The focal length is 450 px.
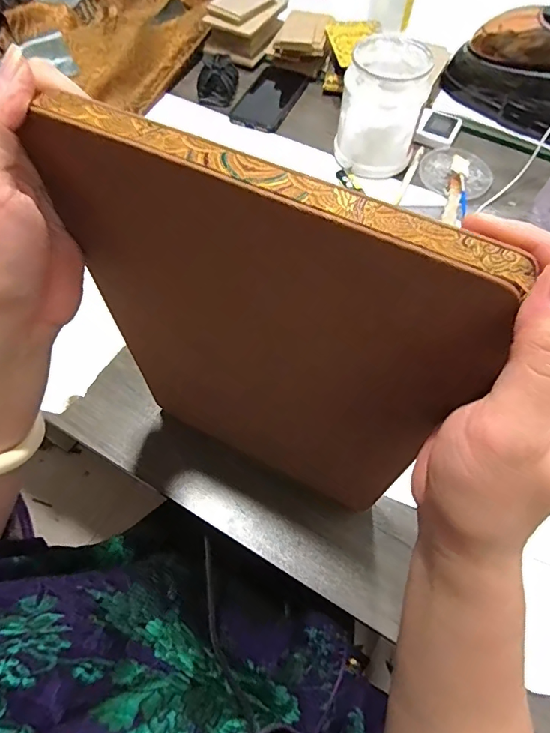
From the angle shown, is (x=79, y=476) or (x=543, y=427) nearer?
(x=543, y=427)

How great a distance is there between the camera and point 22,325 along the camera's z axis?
23.1cm

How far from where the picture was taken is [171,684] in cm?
26.4

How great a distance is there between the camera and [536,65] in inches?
27.07

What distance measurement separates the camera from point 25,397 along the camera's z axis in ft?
0.90

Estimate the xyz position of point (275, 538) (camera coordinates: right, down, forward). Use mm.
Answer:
(0, 164, 427)

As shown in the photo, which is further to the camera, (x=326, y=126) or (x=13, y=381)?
(x=326, y=126)

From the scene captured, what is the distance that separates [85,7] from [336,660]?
1022 millimetres

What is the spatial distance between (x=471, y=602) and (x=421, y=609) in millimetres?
39

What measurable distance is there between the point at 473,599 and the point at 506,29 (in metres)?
0.88

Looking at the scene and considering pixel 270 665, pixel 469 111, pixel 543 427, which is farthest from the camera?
pixel 469 111

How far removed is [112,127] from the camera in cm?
18.5

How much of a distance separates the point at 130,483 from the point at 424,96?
106.2 cm

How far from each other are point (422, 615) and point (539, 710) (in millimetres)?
250

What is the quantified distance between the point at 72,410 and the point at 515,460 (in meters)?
0.45

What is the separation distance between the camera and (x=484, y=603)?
0.19 meters

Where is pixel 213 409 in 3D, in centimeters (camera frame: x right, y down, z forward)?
(-6.2, 4.4, 45.4)

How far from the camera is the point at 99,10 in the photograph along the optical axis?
29.58 inches

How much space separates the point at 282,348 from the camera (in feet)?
1.45

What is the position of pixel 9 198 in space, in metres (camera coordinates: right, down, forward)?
(-0.115, -0.073, 0.194)

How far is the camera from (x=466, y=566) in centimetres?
18.3

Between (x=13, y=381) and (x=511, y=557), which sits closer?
(x=511, y=557)

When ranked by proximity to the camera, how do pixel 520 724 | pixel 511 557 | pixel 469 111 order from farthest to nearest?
pixel 469 111 > pixel 520 724 > pixel 511 557
